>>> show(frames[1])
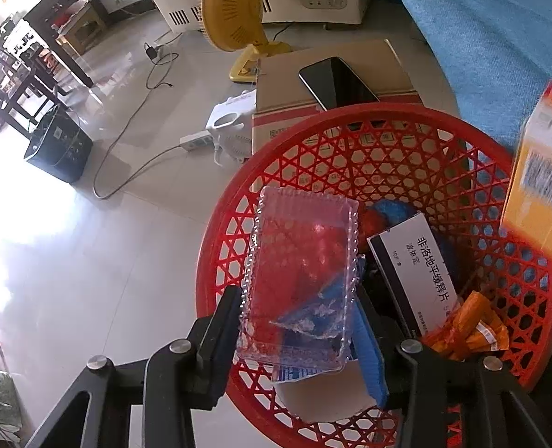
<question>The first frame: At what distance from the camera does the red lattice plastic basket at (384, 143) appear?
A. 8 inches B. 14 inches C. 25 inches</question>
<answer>A</answer>
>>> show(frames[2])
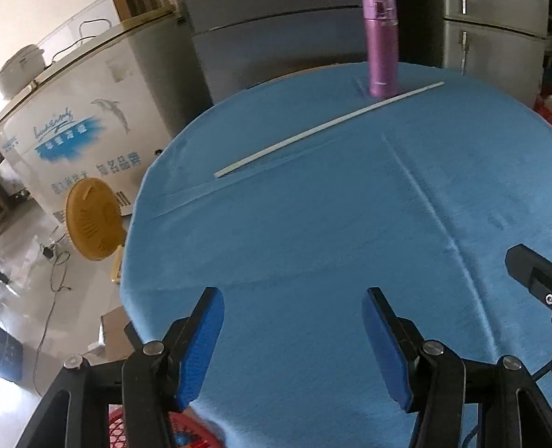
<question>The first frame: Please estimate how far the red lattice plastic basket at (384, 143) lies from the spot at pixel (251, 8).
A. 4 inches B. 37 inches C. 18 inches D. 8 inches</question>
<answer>B</answer>
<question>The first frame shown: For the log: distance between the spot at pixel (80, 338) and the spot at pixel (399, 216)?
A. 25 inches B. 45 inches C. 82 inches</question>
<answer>B</answer>
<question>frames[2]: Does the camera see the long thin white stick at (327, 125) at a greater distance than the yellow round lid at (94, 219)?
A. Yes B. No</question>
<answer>B</answer>
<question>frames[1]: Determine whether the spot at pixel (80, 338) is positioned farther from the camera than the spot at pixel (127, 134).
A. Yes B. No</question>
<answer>B</answer>
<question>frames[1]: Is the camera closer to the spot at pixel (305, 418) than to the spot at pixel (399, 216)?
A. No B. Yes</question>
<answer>B</answer>
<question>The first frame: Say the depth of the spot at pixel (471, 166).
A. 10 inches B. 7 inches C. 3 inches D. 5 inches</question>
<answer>B</answer>
